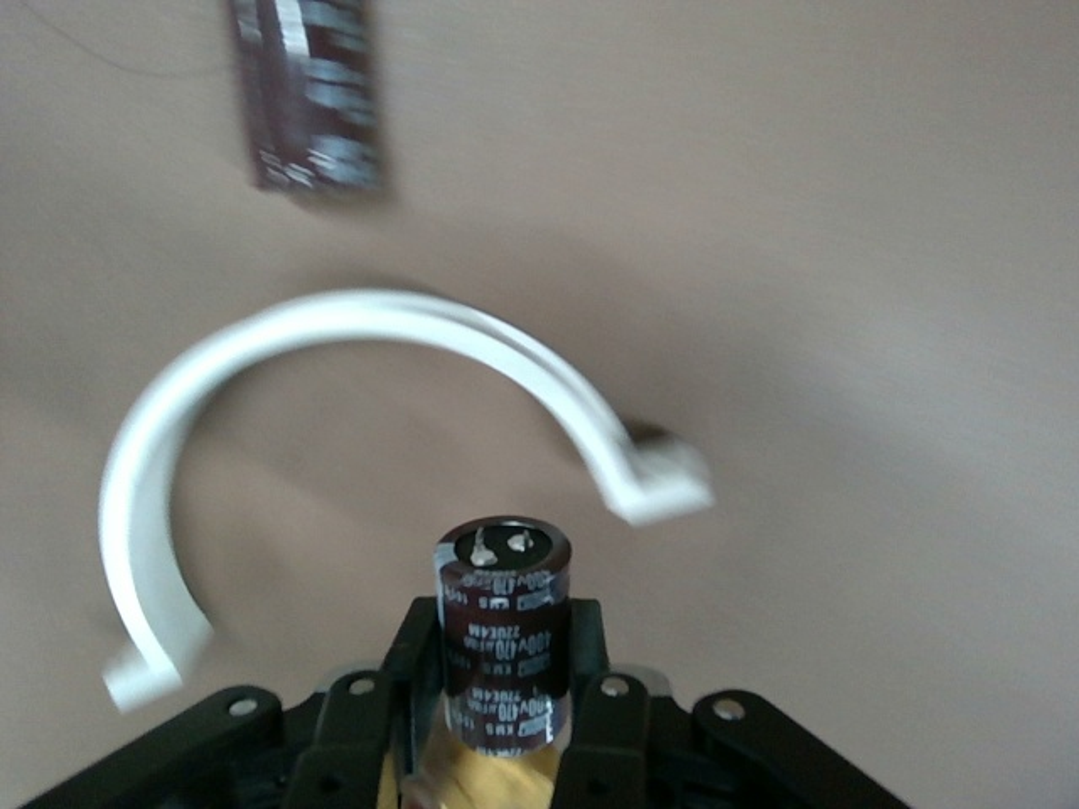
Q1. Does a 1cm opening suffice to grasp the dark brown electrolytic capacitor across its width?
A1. no

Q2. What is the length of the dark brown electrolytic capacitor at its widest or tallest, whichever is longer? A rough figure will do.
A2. roughly 5cm

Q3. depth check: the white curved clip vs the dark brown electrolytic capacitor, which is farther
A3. the white curved clip

